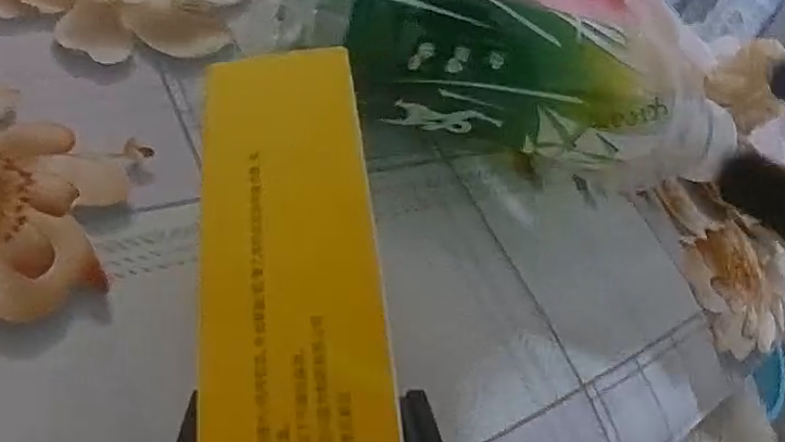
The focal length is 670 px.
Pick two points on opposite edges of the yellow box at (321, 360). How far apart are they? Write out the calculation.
True size ≈ 3.0 cm
Edges: (199, 368), (390, 357)
Size in pixels = √((390 − 199)² + (368 − 357)²) = 191 px
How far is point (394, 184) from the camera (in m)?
0.244
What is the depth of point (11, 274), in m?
0.173
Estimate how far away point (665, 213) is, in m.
0.304
